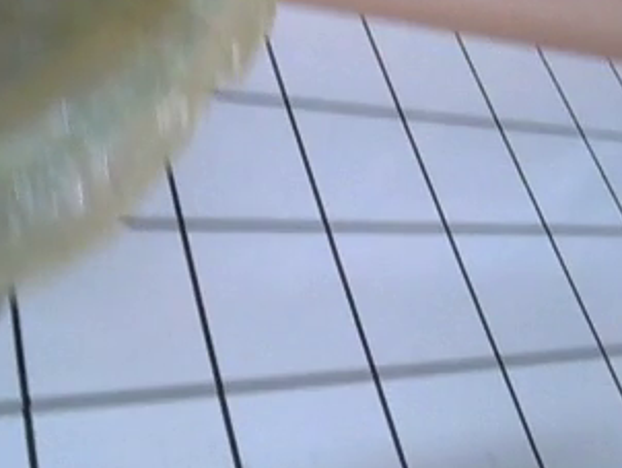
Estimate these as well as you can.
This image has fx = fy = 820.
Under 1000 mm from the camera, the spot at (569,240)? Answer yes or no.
Yes.
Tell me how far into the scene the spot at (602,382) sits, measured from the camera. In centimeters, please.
56.5 cm or so.
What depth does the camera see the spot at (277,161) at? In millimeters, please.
Looks like 528 mm.
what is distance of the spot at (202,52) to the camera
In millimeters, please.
It's 135 mm away.
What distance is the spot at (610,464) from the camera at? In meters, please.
Looks like 0.528 m.
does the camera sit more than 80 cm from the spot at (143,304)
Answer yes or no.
No.
